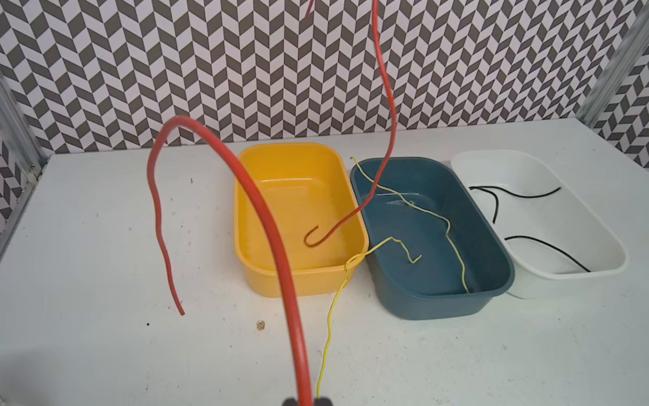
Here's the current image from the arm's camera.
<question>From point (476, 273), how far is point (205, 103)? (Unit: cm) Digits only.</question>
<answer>53.2</answer>
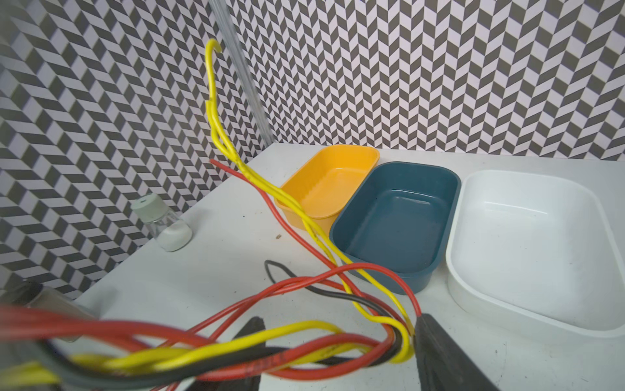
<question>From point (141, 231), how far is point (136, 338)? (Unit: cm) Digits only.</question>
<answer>65.9</answer>
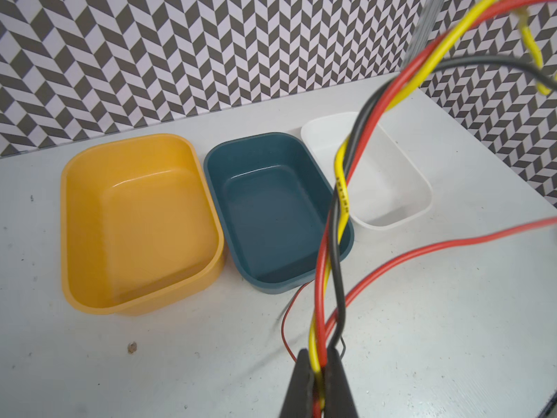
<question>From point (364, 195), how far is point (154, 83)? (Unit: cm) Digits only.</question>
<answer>46.0</answer>
